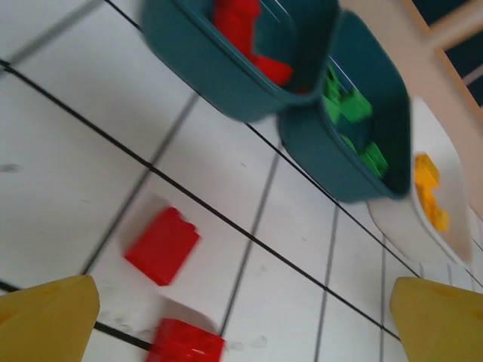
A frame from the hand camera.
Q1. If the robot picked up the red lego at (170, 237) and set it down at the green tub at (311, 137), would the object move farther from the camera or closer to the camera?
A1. farther

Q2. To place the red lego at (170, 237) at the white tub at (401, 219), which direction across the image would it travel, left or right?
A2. right

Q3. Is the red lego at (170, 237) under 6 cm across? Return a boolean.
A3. true

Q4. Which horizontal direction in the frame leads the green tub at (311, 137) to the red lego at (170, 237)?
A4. left

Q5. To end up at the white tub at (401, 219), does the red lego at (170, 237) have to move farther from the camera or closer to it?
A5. farther

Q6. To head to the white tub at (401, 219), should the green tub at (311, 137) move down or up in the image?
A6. down

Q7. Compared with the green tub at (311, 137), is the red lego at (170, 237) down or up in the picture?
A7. down

